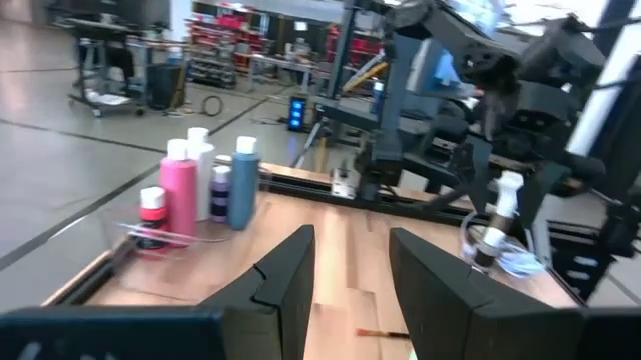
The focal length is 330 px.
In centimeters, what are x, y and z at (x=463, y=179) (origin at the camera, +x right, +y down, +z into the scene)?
(16.2, -0.4, 37.6)

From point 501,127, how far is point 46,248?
2.08 m

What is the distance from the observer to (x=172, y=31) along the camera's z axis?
4.88 meters

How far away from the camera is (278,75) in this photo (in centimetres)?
556.5

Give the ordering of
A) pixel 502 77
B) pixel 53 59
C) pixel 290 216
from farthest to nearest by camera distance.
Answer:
pixel 53 59, pixel 290 216, pixel 502 77

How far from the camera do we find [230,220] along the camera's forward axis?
0.58 metres

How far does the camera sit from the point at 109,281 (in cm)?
42.0

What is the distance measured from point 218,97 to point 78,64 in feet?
6.21

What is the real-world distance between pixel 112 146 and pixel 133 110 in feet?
4.09

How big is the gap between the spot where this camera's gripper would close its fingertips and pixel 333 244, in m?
0.50

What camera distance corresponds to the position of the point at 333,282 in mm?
500

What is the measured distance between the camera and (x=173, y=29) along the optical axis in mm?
4884

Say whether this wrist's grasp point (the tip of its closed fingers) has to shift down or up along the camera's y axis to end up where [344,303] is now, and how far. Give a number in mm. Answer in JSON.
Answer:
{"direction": "down", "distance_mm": 153}

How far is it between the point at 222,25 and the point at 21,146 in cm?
347.9

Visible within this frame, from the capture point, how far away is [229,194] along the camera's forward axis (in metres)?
0.57

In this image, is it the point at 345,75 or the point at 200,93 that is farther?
the point at 200,93

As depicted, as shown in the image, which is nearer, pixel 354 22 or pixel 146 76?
pixel 354 22

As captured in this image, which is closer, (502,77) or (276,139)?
(502,77)

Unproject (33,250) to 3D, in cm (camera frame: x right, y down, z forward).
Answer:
(-144.2, 33.6, 159.6)

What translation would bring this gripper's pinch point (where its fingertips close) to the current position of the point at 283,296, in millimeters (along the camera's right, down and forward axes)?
(-18, 3, -47)

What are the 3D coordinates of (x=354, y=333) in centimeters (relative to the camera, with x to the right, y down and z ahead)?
(3.9, 19.3, 41.5)

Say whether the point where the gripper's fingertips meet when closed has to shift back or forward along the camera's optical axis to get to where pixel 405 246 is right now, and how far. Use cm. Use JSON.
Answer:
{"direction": "back", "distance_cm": 2.0}

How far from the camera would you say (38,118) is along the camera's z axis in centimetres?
317.9

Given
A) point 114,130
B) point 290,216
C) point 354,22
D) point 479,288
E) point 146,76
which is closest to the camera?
point 479,288

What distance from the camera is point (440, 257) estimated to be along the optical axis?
0.264 feet

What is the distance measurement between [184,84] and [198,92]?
1215mm

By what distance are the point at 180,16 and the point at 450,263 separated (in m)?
5.87
